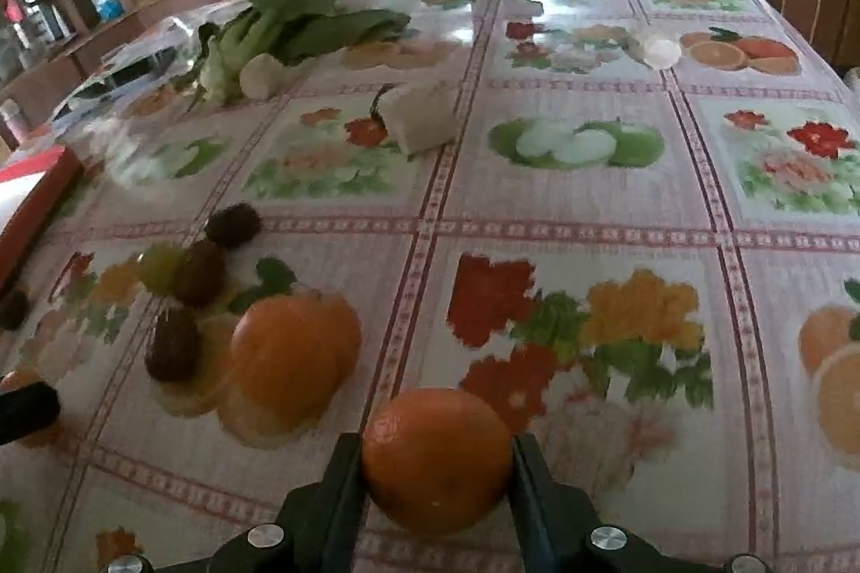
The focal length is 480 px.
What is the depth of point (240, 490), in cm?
14.0
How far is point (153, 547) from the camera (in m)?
0.13
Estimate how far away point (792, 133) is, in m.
0.18
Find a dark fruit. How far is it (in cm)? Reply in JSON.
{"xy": [173, 347], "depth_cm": 16.3}
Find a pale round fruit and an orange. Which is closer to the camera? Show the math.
Pale round fruit: pixel (825, 329), depth ~ 12.7 cm
Orange: pixel (436, 449), depth ~ 10.2 cm
Comparison: 10.2 < 12.7
Answer: orange
